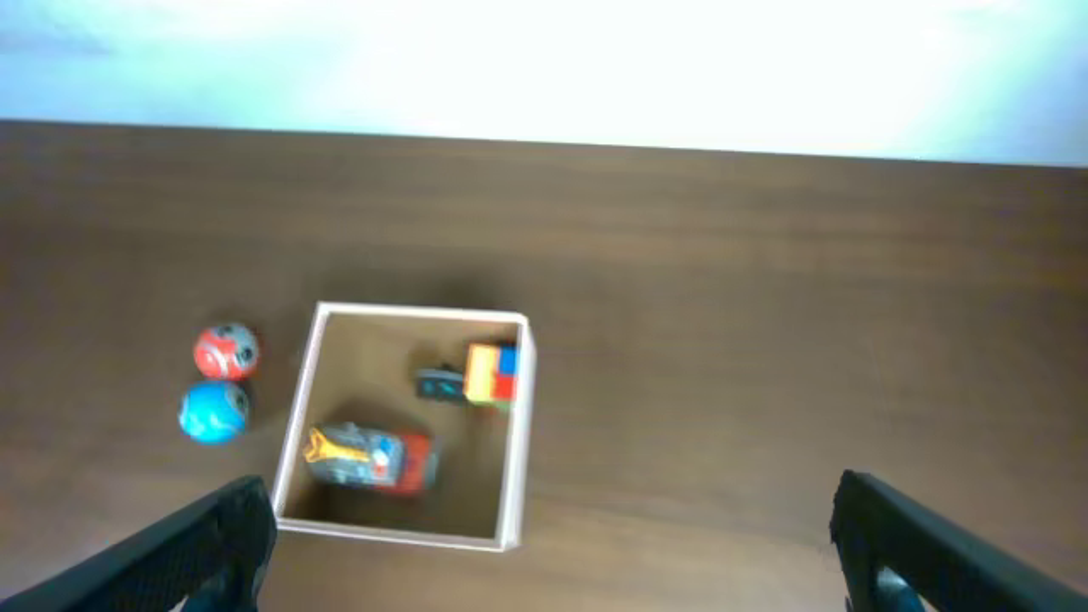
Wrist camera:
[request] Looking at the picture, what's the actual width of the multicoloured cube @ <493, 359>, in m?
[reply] The multicoloured cube @ <493, 359>: about 0.046 meters.
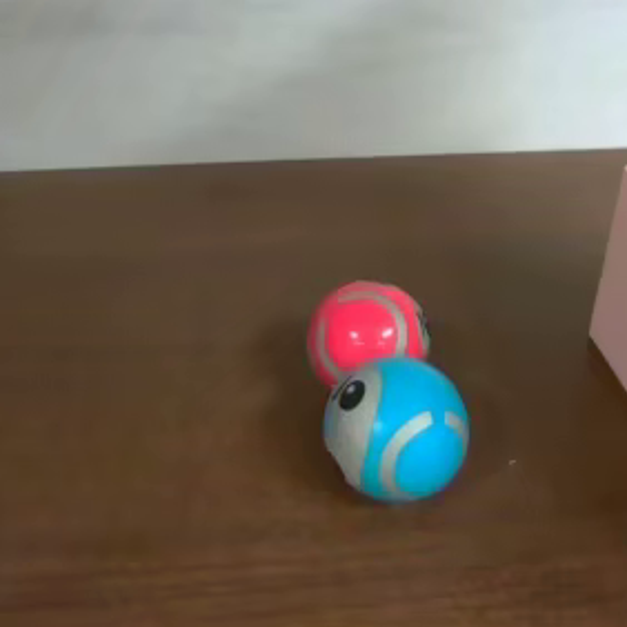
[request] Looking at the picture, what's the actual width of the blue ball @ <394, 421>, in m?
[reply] The blue ball @ <394, 421>: about 0.056 meters.
